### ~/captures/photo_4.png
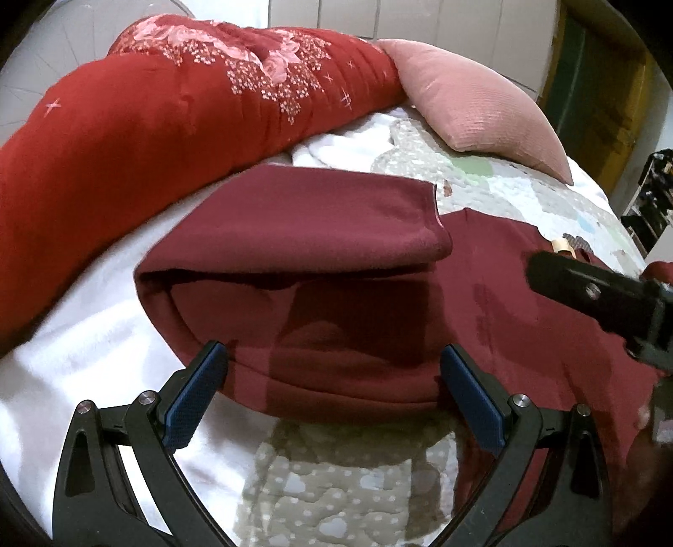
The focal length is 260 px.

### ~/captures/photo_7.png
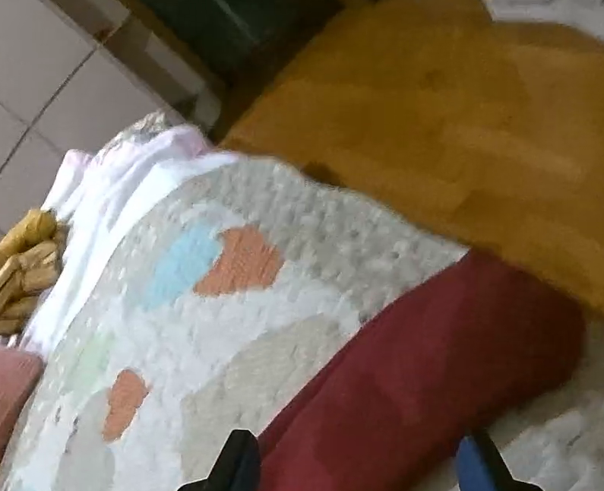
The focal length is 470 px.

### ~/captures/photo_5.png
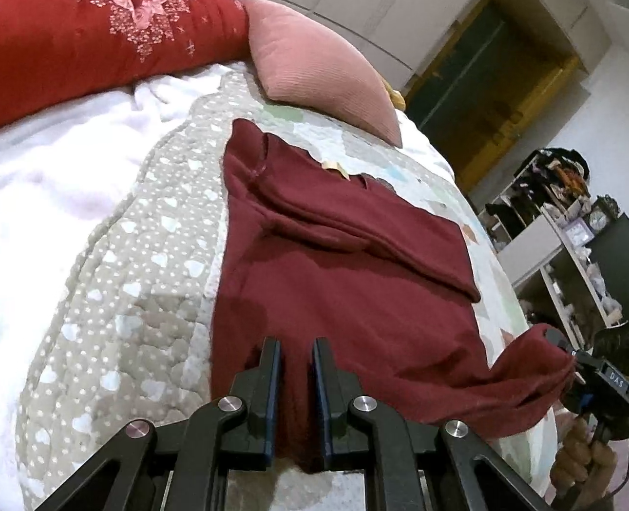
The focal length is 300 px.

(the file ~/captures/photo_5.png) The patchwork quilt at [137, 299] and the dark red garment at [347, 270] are 18.8 cm apart.
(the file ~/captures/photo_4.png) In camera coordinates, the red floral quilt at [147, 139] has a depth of 13.2 cm.
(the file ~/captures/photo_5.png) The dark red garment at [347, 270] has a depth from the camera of 28.8 cm.
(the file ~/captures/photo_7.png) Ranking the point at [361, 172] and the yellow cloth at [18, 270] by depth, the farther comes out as the point at [361, 172].
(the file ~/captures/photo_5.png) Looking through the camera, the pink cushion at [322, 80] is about 49.1 cm away.
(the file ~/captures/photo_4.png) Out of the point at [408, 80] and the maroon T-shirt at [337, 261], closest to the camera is the maroon T-shirt at [337, 261].
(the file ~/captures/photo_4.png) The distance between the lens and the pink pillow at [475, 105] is 28.8 cm.
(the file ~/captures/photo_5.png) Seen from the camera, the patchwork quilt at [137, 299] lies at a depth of 16.9 cm.
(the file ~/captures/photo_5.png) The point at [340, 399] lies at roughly 7.8 cm from the camera.
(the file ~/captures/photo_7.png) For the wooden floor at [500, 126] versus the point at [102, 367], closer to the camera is the point at [102, 367].
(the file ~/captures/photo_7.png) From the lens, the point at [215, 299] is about 32.4 cm away.
